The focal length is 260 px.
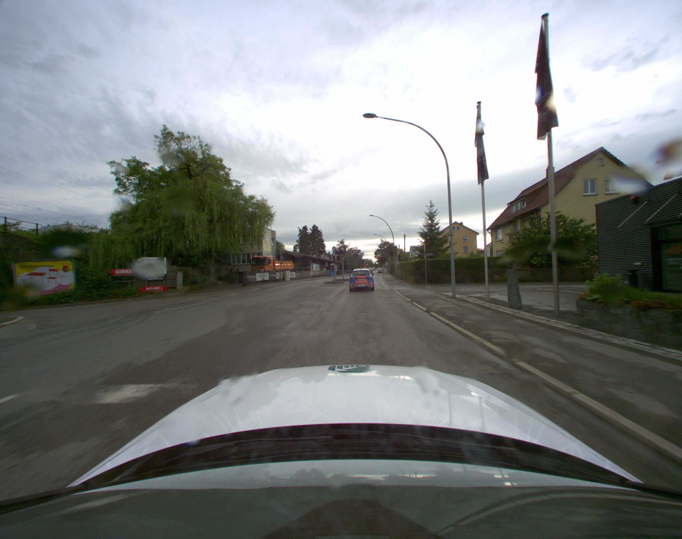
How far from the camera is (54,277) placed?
19.4 meters

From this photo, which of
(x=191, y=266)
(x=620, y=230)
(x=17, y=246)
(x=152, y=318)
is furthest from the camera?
(x=191, y=266)

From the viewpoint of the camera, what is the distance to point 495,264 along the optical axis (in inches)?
807

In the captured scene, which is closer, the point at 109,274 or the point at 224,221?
the point at 109,274

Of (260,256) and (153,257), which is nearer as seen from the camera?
(153,257)

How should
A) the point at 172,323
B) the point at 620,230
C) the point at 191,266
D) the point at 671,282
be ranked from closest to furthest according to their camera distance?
1. the point at 172,323
2. the point at 671,282
3. the point at 620,230
4. the point at 191,266

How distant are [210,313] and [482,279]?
19748mm

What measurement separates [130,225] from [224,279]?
17001 millimetres

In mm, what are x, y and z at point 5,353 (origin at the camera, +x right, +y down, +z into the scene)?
(-6582, 1623, 4938)

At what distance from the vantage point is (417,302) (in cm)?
1068

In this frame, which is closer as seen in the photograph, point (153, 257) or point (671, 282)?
point (671, 282)

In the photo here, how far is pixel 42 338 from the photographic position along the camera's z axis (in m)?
5.97

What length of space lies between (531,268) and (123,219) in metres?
37.1

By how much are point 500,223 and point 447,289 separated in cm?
2171

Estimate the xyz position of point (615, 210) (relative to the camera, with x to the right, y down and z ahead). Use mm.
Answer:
(12899, -2716, 12214)

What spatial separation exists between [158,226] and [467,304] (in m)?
24.6

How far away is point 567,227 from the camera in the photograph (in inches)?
799

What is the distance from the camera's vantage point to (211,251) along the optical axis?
33.7 m

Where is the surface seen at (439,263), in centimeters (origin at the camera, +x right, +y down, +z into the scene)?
(773, -33, 2101)

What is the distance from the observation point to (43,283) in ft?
63.3

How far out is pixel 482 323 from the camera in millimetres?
6420

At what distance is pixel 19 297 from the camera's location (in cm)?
1894

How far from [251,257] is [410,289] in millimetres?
30474
